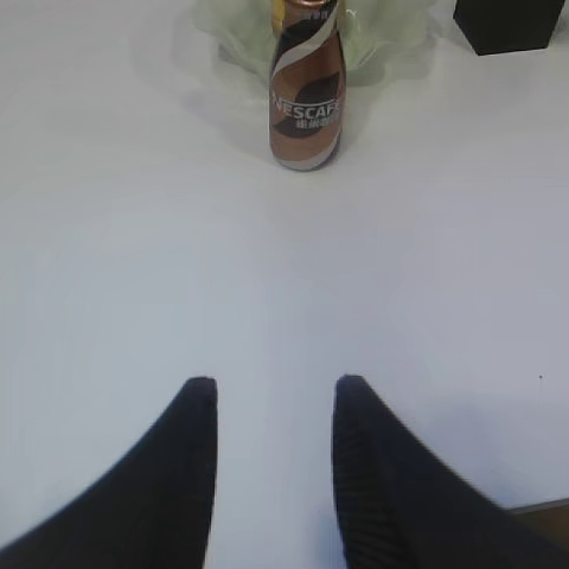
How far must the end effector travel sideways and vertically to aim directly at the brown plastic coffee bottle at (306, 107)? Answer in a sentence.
Move the gripper 26 mm to the right and 28 mm up.

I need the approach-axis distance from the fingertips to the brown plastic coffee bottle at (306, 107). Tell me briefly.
Estimated 332 mm.

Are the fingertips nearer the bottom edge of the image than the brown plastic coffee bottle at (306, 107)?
Yes.

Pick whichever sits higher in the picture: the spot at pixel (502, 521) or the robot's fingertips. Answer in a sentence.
In the picture, the robot's fingertips appear higher than the spot at pixel (502, 521).

